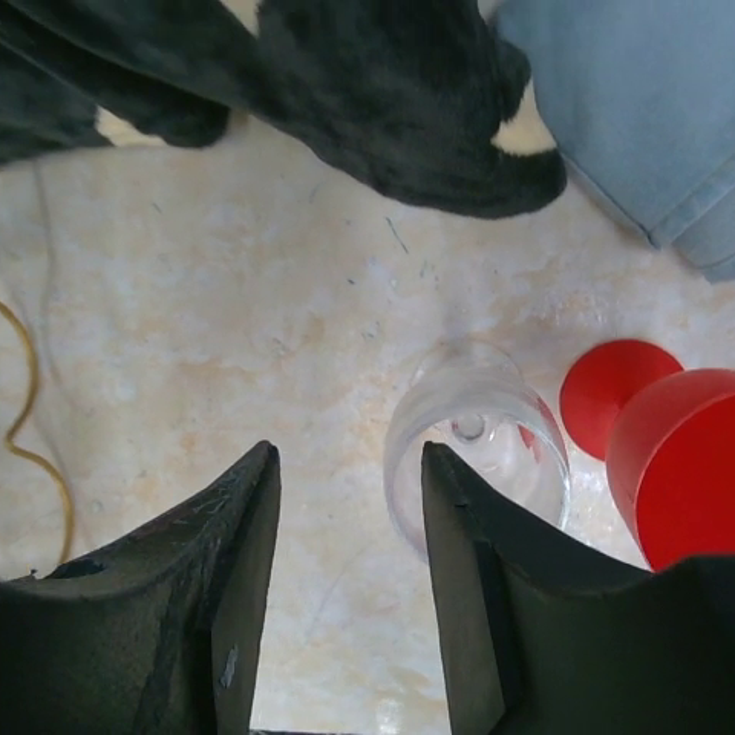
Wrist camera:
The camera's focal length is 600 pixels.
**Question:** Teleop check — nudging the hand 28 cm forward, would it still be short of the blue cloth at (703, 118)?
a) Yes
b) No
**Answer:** b

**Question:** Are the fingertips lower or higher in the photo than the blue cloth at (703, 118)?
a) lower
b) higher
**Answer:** a

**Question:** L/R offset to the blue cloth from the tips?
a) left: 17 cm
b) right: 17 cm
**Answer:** b

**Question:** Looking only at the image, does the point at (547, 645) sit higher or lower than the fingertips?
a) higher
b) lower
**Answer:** b

